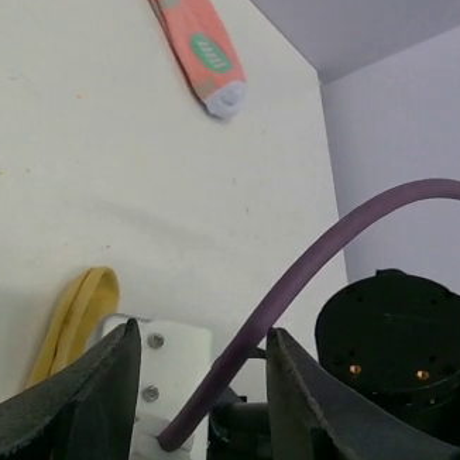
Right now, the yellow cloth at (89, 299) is 24 cm from the gripper tips.
